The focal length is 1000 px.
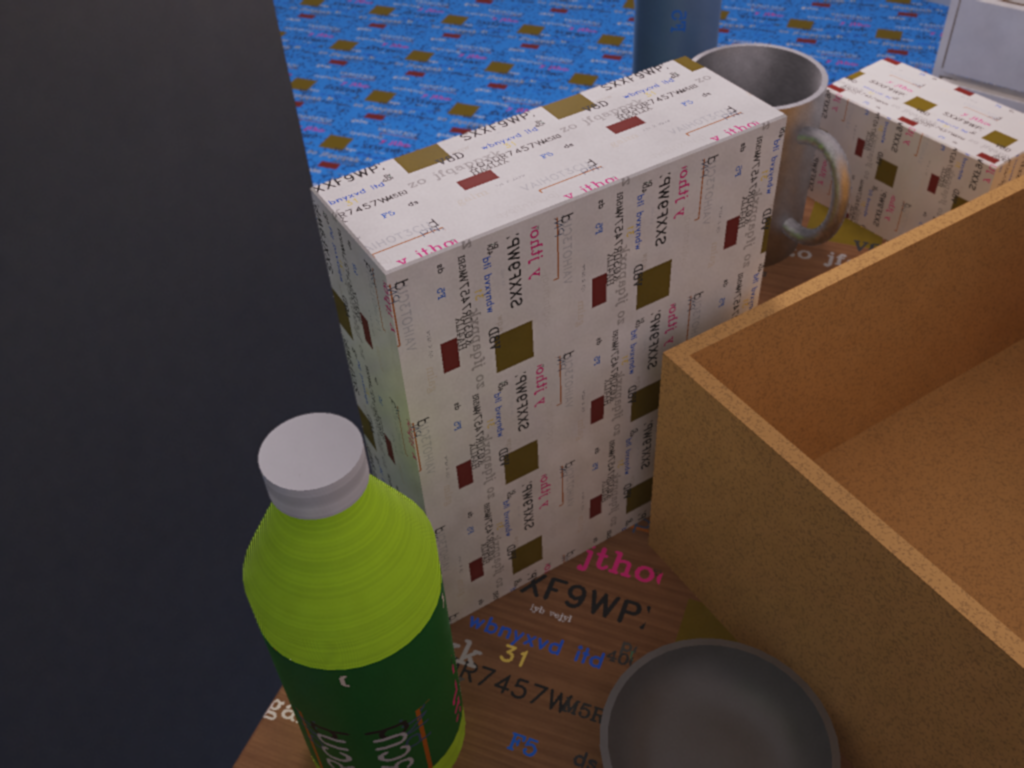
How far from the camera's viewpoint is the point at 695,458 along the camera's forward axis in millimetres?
393

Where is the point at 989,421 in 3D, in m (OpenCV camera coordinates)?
(0.241, 0.019, 0.506)

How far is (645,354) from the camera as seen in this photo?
39.8 centimetres

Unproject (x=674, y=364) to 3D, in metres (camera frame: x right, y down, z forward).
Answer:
(0.061, -0.007, 0.378)

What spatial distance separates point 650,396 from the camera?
1.367 ft

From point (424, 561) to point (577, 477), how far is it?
12.2 cm

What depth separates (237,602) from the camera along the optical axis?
965 millimetres

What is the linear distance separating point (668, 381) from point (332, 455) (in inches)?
5.96

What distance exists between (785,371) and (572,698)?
16.3 cm

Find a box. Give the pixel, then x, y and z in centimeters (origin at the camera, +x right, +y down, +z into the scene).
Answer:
[544,307], at (1.1, -2.7, 35.0)

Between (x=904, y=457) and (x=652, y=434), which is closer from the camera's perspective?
(x=652, y=434)

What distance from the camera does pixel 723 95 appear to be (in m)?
0.370

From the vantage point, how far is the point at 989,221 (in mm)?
448

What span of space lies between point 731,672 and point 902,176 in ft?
1.095

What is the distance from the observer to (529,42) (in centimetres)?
265.1

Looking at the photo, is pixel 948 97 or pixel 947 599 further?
pixel 948 97

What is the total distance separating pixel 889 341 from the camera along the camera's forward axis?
46.3 centimetres

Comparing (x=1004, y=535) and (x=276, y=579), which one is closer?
(x=276, y=579)
